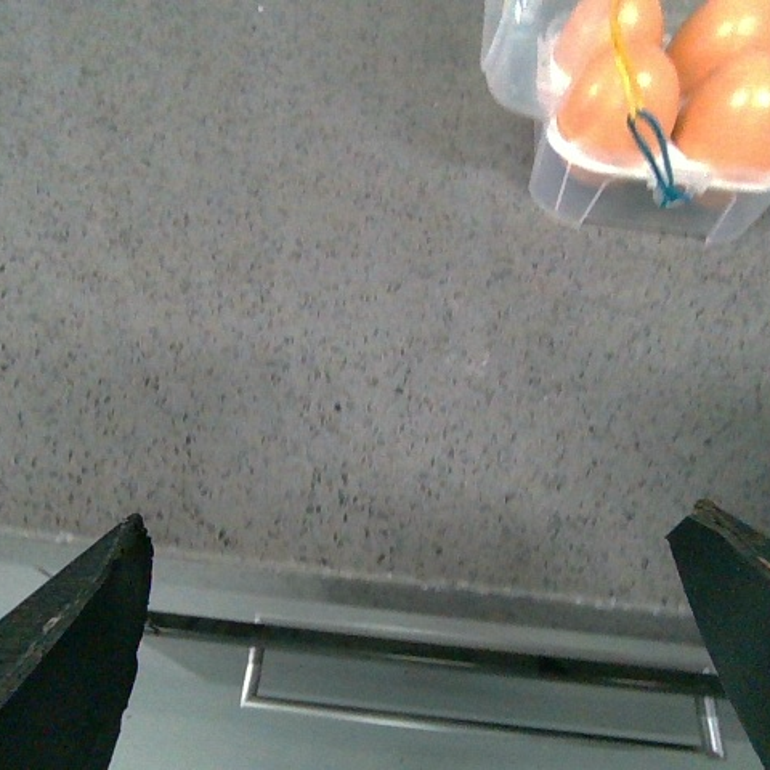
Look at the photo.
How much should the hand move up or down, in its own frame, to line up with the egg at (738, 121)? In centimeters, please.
The egg at (738, 121) is 4.1 cm up.
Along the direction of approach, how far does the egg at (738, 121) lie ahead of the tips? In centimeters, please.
That'd be 16.9 cm.
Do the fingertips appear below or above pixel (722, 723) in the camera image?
The fingertips appear above pixel (722, 723) in the camera image.
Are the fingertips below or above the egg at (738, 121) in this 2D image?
The fingertips appear below the egg at (738, 121) in the 2D image.
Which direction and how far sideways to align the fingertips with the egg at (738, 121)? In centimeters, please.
About 13.1 cm right.
